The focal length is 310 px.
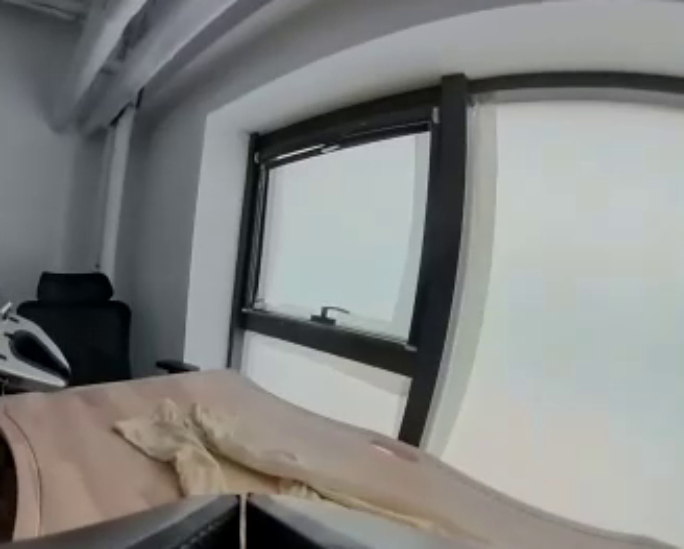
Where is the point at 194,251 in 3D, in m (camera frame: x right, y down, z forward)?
(-0.620, -0.117, 1.266)

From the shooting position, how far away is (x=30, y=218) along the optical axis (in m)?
1.341

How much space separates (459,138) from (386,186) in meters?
0.312

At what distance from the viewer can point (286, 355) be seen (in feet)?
4.429

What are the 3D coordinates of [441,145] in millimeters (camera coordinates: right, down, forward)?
(313, -397, 1000)

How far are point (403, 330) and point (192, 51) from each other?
1.484 m

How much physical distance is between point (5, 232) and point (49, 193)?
38.0 cm

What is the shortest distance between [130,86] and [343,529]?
6.047ft

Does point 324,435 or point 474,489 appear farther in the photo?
point 324,435

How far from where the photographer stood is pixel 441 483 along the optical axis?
0.556 meters

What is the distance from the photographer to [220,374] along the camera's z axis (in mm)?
998

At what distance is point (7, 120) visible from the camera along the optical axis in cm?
117.8

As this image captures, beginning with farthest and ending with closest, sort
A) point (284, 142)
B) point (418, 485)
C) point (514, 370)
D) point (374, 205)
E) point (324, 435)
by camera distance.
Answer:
point (284, 142)
point (374, 205)
point (514, 370)
point (324, 435)
point (418, 485)

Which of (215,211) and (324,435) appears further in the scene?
(215,211)

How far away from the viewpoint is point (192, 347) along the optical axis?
1.271 m

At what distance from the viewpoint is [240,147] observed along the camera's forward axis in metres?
1.439

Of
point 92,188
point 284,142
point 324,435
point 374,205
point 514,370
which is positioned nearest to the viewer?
point 324,435

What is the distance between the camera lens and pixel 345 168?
129.2 cm

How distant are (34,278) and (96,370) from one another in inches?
38.47

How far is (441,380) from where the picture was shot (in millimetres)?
944

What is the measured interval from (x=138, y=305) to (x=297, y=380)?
41.14 inches

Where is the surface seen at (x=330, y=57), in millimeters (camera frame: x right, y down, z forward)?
(1, -679, 944)

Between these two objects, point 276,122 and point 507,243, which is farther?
point 276,122
